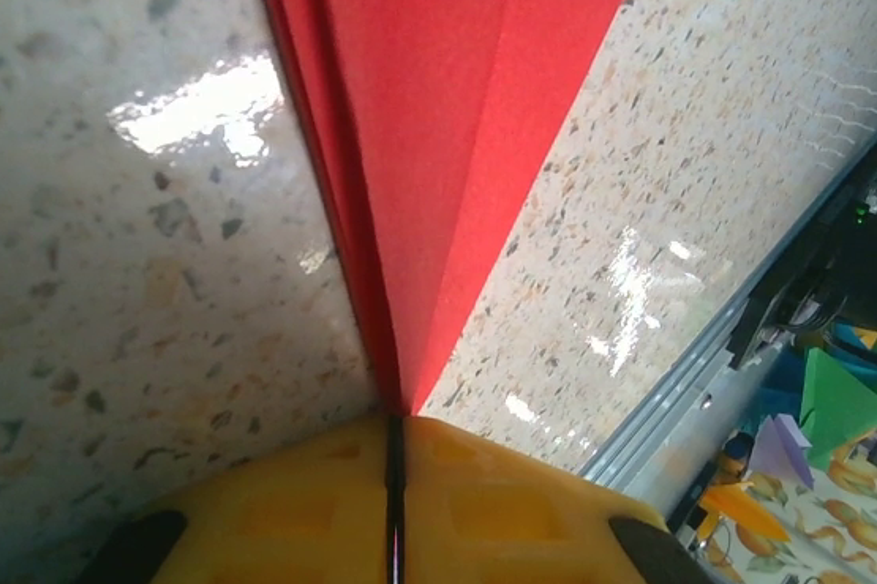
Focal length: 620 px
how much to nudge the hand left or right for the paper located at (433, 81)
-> 0.004 m to the right
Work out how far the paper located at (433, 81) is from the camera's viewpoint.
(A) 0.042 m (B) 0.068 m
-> B
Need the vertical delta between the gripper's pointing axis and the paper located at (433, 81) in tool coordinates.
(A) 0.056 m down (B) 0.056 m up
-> B
